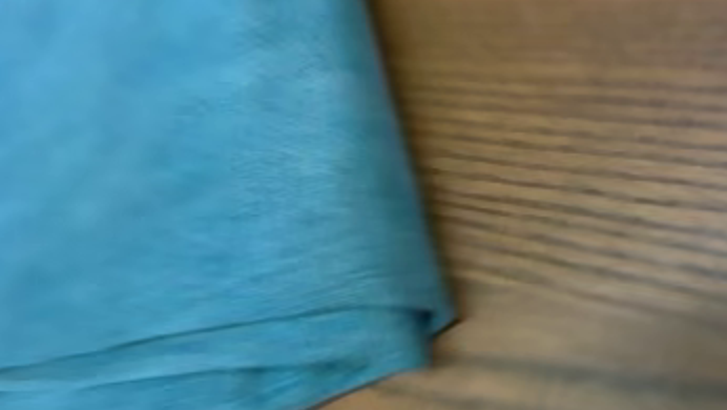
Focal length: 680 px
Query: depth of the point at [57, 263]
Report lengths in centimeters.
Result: 23.0 centimeters.
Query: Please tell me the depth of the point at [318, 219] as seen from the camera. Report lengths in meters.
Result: 0.182 meters.
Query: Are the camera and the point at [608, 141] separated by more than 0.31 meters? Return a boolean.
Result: False
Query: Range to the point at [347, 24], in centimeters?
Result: 19.4 centimeters.
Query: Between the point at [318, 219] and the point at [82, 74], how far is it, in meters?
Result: 0.121 meters.
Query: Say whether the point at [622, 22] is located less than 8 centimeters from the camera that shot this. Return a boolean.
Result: False
